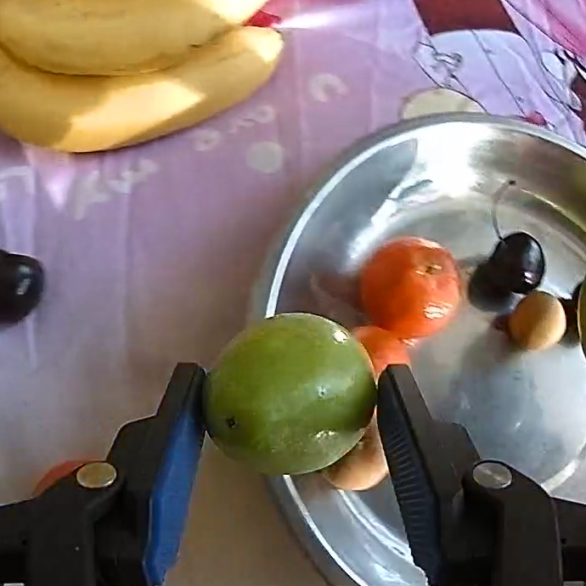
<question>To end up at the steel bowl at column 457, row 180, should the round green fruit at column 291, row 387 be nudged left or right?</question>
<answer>right</answer>
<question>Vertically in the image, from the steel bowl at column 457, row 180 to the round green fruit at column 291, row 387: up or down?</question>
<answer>down</answer>
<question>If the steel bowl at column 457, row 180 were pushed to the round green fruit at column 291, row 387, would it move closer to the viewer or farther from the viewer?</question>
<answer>closer</answer>
